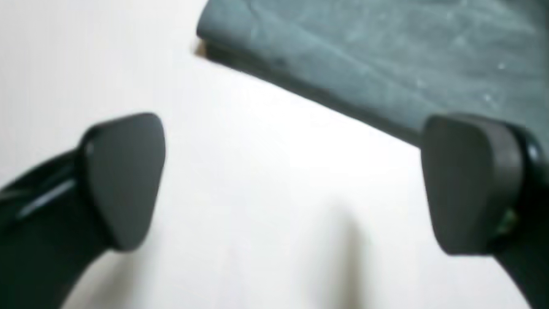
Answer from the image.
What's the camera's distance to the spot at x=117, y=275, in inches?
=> Roughly 6.6 in from the viewpoint.
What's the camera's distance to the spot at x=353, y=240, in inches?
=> That's 6.3 in.
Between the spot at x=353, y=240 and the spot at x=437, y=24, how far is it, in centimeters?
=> About 12.1 cm, straight-line.
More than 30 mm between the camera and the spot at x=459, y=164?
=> Yes.
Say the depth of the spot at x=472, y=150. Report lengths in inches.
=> Depth: 2.7 in.
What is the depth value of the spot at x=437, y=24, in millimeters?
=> Estimated at 170 mm.
